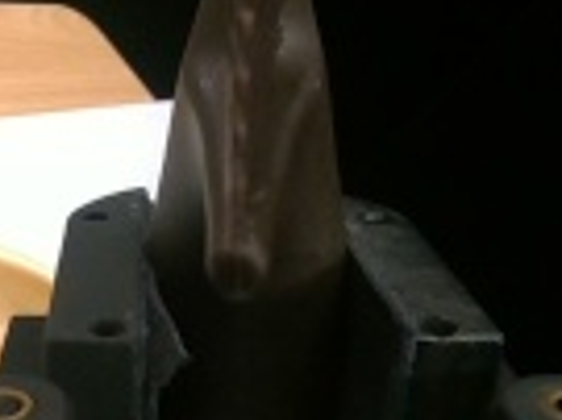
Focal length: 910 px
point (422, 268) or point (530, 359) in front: Point (422, 268).
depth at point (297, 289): 8.8 cm.
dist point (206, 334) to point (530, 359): 117.5 cm.
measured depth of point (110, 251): 9.4 cm.
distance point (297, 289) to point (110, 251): 2.1 cm.
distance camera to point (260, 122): 8.5 cm.
